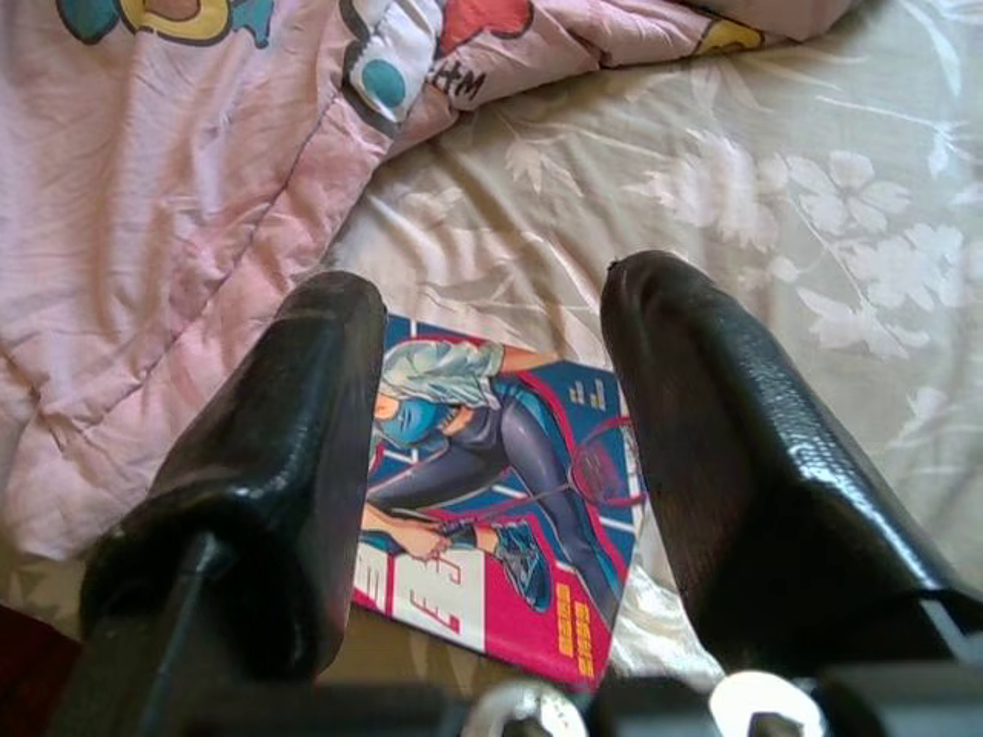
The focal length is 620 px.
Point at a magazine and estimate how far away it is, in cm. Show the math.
Position in the image: (492, 490)
Edge pixels: (463, 645), (530, 353)
Span in the image = sqrt((530 - 463)**2 + (645 - 353)**2) = 300 px
Actual span ~ 14.6 cm
Distance = focal length * actual span / span in the image = 620 * 14.6 / 300 = 30.2 cm
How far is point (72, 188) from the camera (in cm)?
33.6
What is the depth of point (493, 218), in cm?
38.8
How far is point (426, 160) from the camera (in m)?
0.407
